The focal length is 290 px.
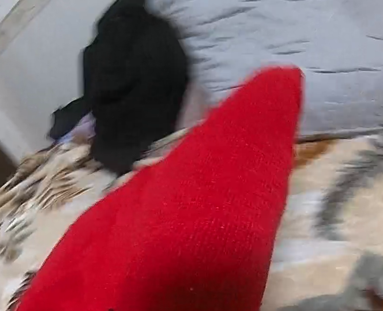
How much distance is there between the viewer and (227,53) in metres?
0.391

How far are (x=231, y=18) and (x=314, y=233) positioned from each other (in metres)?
0.312

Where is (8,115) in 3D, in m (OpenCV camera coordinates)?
(-0.851, -0.247, 1.192)

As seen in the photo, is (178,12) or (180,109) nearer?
(178,12)

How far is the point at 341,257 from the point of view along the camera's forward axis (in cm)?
22.8

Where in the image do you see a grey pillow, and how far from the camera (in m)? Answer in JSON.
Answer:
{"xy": [351, 26], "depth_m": 0.318}

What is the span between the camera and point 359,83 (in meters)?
0.310

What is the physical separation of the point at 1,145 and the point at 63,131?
0.600 m

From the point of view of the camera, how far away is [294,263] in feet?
0.806

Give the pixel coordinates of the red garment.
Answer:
(181, 248)

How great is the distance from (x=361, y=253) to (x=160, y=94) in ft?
1.442

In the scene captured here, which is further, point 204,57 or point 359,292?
point 204,57

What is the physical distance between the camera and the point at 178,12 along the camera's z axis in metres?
0.441

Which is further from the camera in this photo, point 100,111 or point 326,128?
point 100,111

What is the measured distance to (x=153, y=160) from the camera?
51.4 cm

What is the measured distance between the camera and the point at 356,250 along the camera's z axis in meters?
0.226

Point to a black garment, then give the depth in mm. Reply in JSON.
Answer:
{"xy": [134, 82], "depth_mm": 554}

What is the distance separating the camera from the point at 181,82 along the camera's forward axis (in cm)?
54.7

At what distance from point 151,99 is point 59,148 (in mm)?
320

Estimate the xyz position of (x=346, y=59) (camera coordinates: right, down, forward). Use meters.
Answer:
(0.193, -0.134, 0.317)
